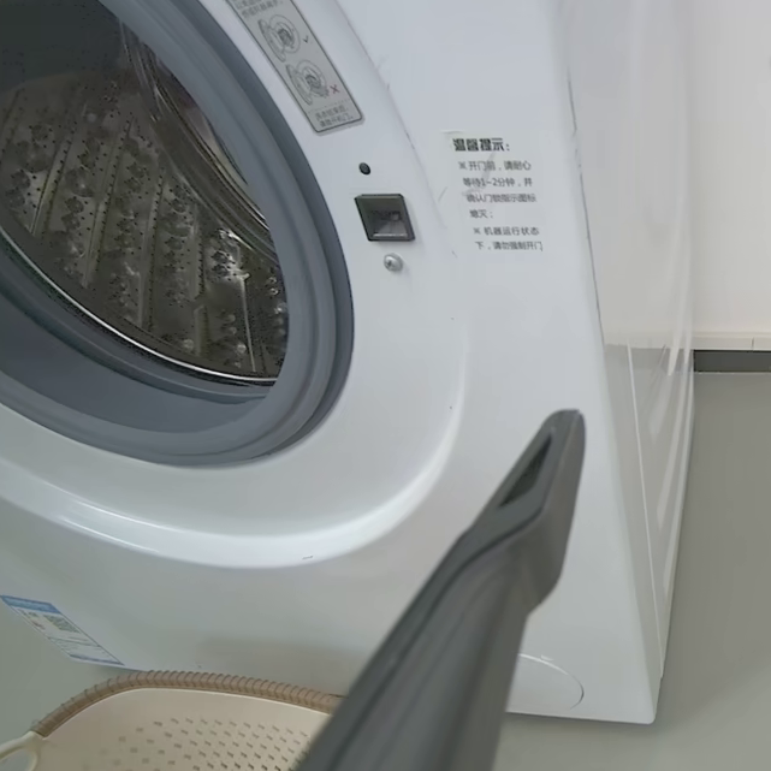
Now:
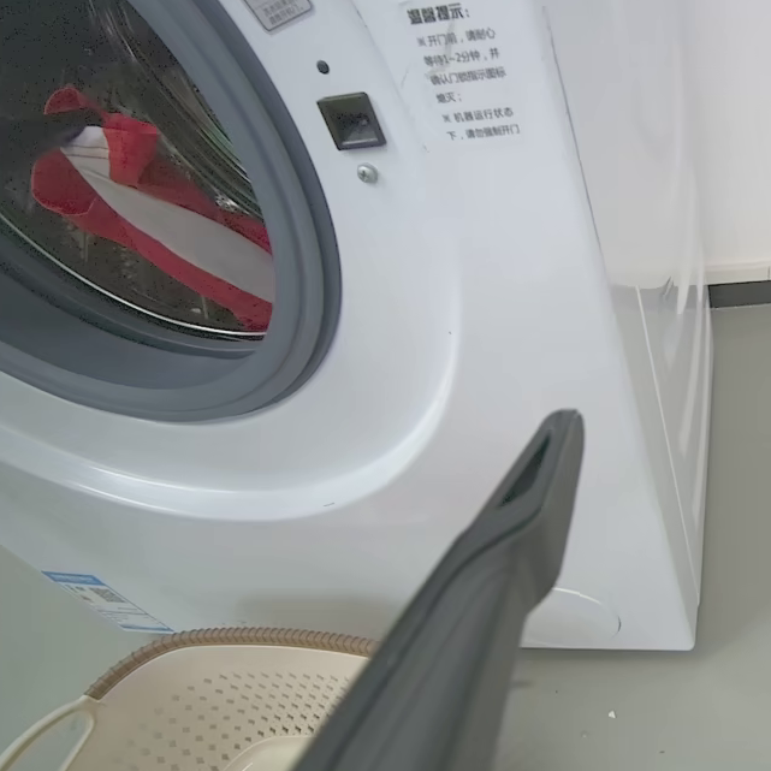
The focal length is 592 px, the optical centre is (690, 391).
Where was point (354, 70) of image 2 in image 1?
[394, 175]
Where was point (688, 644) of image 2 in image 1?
[649, 716]
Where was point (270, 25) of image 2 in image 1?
[319, 128]
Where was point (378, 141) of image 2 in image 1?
[407, 236]
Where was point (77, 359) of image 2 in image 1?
[72, 393]
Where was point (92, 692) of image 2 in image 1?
[39, 728]
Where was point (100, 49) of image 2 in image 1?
[126, 84]
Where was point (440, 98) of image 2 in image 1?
[473, 213]
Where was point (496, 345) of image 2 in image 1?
[495, 426]
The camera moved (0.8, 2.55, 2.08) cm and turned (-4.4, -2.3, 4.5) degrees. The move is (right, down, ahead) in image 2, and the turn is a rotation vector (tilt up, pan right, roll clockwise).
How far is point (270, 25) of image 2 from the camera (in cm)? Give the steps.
Same point in image 1: (319, 128)
Lens distortion: too large to triangulate
Depth ≈ 23.0 cm
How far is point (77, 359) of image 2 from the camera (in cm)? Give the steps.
Same point in image 1: (72, 393)
Lens distortion: too large to triangulate
Depth ≈ 38.3 cm
